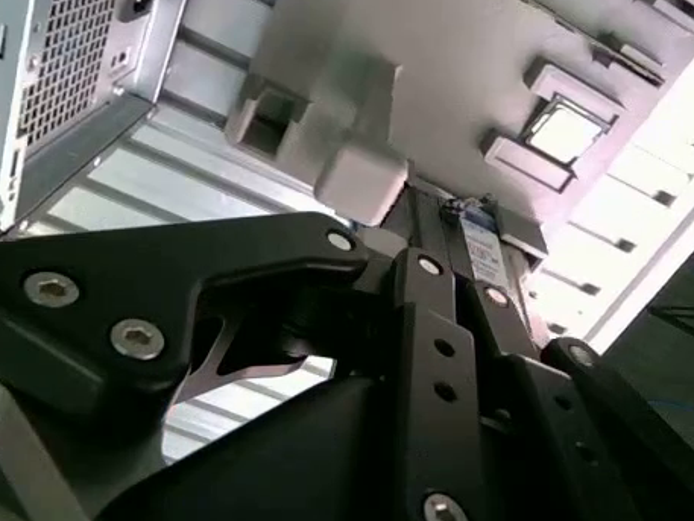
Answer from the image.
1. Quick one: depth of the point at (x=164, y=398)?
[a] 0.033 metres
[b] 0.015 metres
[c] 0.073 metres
[c] 0.073 metres
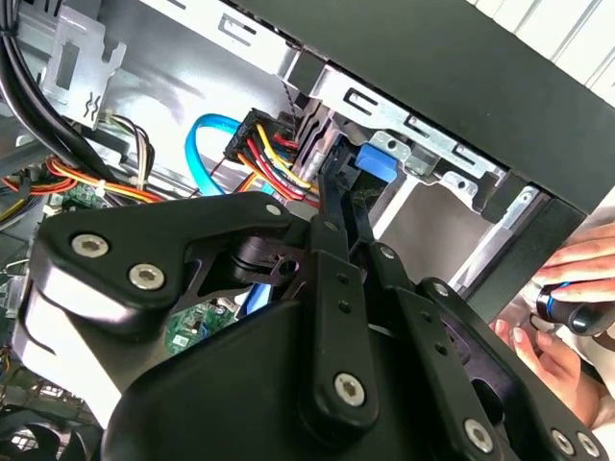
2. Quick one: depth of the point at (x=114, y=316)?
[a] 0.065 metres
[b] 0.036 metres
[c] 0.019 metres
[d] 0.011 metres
[a] 0.065 metres
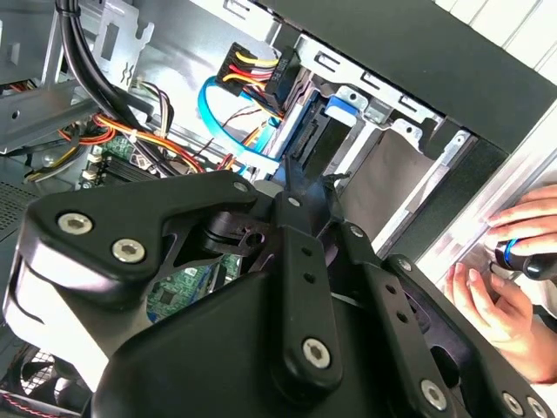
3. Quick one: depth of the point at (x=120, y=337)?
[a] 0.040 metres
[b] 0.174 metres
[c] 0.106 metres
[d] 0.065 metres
[d] 0.065 metres
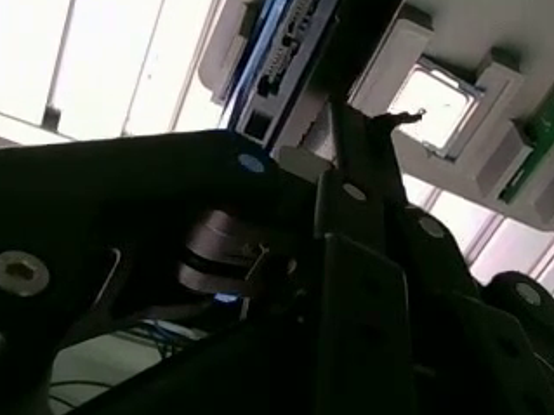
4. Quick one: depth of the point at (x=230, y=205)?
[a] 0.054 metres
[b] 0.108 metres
[b] 0.108 metres
